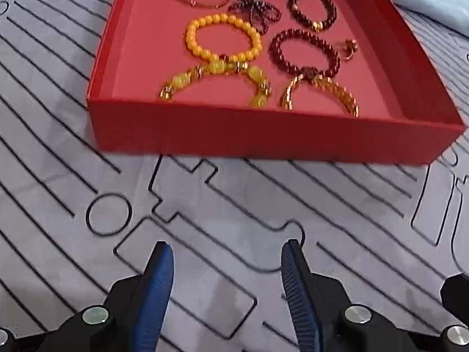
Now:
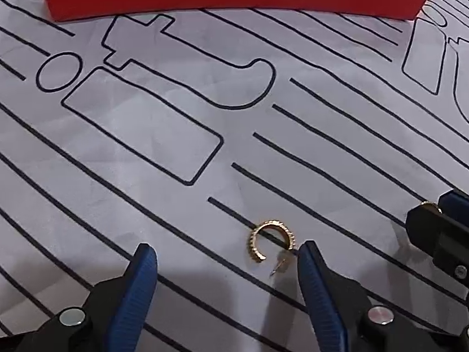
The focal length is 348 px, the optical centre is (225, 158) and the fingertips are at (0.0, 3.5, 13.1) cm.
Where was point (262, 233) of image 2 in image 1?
out of view
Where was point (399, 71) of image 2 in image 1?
[408, 226]
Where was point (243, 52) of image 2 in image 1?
[278, 212]
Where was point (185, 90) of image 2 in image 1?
[226, 252]
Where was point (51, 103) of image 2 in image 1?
[104, 250]
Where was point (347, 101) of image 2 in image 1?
[361, 262]
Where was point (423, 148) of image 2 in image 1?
[417, 301]
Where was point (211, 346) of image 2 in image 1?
out of view
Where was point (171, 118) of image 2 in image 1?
[214, 279]
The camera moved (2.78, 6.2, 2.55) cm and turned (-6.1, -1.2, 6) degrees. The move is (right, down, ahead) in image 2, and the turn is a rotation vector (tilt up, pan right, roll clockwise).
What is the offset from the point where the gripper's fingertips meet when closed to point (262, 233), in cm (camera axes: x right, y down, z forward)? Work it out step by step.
Same point in image 1: out of view, so can't triangulate
Estimated depth ~ 13.6 cm
Right of the camera = (x - centre x) * depth / focal length = (262 - 225) * 13.6 / 348 = 1.4 cm
Down from the camera = (y - centre y) * depth / focal length = (233 - 158) * 13.6 / 348 = 2.9 cm
From the fingertips = (right, down, depth) - fingertips = (1.4, 2.9, 13.6) - (0.0, 3.5, 13.1) = (1.4, -0.6, 0.5) cm
Between the fingers? maybe
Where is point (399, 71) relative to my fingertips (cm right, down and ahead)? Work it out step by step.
Same point in image 1: (408, 226)
Lens distortion: too large to triangulate
Estimated depth ~ 18.5 cm
Right of the camera ~ 10.4 cm
Down from the camera ~ -5.2 cm
From the fingertips = (right, down, depth) - fingertips = (10.4, -5.2, 18.5) - (0.0, 3.5, 13.1) = (10.4, -8.7, 5.4) cm
Between the fingers? no
